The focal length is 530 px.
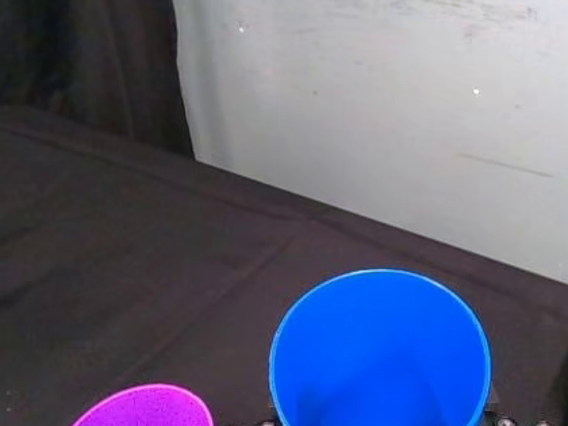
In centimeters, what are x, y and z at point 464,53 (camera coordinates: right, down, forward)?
(21.9, -19.4, 62.9)

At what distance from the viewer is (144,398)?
0.250 meters

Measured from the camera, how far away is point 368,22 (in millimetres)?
700

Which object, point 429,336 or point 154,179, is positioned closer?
point 429,336

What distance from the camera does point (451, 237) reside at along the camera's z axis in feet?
2.530

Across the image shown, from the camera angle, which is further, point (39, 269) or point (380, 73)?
point (380, 73)

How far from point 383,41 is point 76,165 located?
41.1 cm

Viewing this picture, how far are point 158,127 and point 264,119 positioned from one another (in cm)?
17.2

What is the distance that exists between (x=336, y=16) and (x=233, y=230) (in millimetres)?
383

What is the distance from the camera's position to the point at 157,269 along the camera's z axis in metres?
0.462

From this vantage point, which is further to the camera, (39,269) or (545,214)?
(545,214)

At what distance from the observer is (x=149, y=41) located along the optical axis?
0.841m

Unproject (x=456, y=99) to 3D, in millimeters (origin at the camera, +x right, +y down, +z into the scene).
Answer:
(221, -146, 664)

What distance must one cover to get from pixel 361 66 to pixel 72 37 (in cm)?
44.9

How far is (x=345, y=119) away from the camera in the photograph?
803mm

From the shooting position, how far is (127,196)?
0.573 meters

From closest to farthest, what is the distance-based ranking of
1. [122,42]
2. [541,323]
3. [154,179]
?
[541,323] → [154,179] → [122,42]

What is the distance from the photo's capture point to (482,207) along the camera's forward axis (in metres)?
0.710

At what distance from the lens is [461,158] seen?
0.698 meters

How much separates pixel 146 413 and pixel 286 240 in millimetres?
247

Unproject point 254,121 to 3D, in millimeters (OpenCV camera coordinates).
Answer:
(-48, -159, 938)

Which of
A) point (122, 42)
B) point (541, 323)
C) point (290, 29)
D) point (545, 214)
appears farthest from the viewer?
point (122, 42)

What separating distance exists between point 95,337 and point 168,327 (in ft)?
0.170
